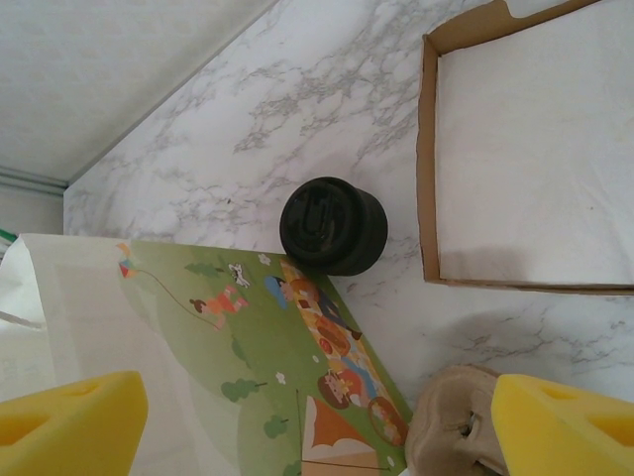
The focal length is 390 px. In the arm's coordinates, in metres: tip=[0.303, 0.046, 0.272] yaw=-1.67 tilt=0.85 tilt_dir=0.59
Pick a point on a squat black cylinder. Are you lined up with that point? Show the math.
Squat black cylinder: pixel (331, 227)
Where the gripper would land if lowered straight down: (518, 340)
Error right in the image: about -0.130 m
Error up in the image: about 0.095 m
Image right, in the arm's axes = (cos(yaw), sin(yaw)) = (cos(-1.67), sin(-1.67)) = (-0.099, -0.995)
Image up, in the arm's axes = (-sin(yaw), cos(yaw)) = (0.995, -0.099)
Move = error right * image right + error up * image up = -0.130 * (-0.099, -0.995) + 0.095 * (0.995, -0.099) = (0.107, 0.120) m
Target = tip + move = (0.303, 0.046) + (0.107, 0.120) = (0.410, 0.166) m
Length of the move = sqrt(0.107^2 + 0.120^2) = 0.161 m
Lined up (within 0.02 m)? 0.161 >= 0.02, so no
